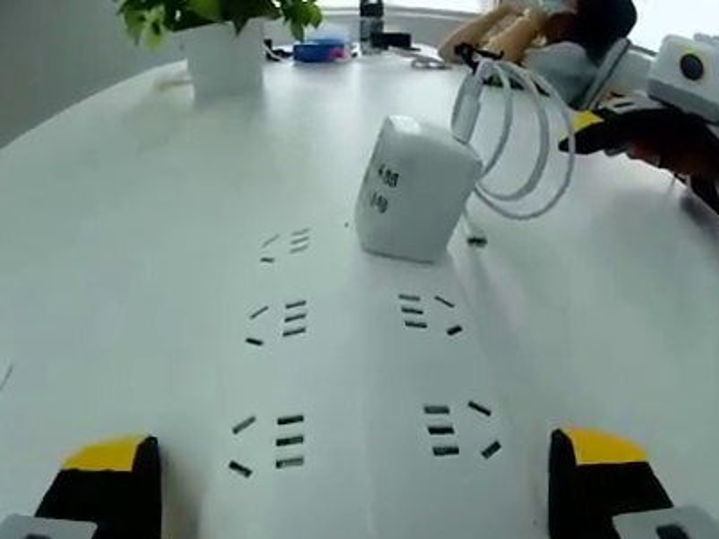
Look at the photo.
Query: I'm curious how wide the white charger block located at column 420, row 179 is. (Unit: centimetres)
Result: 3.9
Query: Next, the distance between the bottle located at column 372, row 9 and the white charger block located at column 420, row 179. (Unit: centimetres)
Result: 105.1
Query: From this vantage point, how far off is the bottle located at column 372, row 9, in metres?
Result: 0.914
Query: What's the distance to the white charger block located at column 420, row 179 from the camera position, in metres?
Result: 0.132
